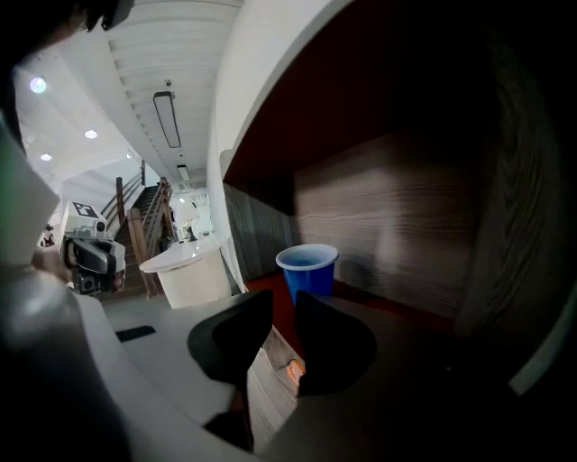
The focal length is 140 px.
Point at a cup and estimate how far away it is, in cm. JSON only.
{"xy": [306, 270], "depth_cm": 13.4}
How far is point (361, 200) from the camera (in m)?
0.164
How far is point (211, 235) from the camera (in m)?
1.306
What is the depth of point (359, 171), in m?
0.156
